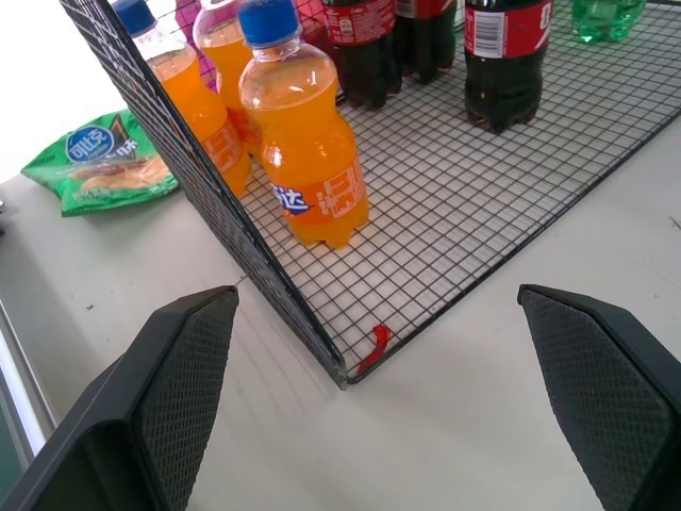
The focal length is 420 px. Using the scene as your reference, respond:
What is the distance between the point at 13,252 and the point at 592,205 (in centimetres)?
51.0

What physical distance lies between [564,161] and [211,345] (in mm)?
318

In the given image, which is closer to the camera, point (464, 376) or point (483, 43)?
point (464, 376)

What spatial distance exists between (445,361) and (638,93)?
301 mm

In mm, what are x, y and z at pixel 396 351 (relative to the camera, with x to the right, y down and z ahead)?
(33, 55, 245)

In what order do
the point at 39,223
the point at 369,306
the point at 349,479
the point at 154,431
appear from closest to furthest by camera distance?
the point at 154,431 < the point at 349,479 < the point at 369,306 < the point at 39,223

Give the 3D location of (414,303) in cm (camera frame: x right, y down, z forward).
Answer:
(4.7, 2.9, 26.4)

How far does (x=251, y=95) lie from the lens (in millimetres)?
236

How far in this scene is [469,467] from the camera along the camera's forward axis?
0.197m

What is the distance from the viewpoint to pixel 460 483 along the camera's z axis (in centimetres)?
19.3

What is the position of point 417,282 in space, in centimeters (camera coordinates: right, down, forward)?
(5.1, 1.6, 27.5)

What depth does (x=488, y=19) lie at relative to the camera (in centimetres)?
28.7

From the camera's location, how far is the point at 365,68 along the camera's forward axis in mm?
381

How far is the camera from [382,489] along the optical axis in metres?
0.199

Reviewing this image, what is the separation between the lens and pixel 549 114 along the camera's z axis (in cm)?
35.9

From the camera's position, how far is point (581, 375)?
0.079 meters

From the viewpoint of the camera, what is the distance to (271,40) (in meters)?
0.218

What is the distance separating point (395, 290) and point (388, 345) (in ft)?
0.135

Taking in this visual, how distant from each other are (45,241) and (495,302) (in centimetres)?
41.7

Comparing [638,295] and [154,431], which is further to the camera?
[638,295]

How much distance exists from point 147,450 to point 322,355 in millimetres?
168

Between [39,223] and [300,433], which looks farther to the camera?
[39,223]

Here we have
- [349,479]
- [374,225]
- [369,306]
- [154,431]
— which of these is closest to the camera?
[154,431]
